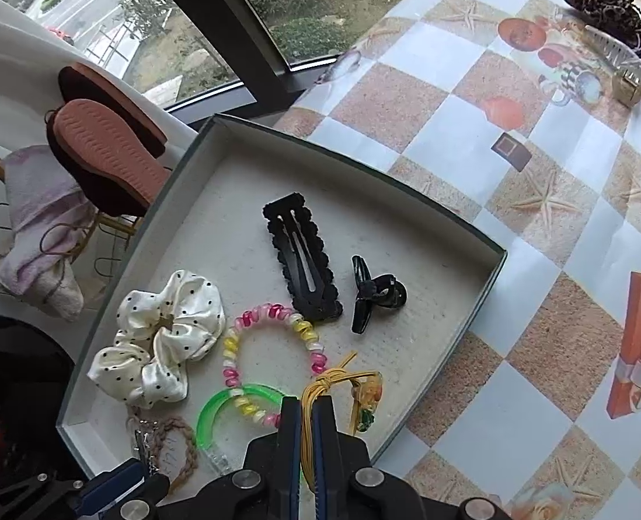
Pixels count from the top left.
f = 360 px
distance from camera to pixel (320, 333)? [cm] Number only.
21
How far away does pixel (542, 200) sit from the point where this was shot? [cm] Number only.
20
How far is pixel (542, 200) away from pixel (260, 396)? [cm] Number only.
22
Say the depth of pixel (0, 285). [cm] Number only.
40
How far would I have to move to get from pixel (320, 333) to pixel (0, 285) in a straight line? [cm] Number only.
53
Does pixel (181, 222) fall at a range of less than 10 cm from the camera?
no
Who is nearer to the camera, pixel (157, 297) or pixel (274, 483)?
pixel (274, 483)
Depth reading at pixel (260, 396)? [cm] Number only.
21
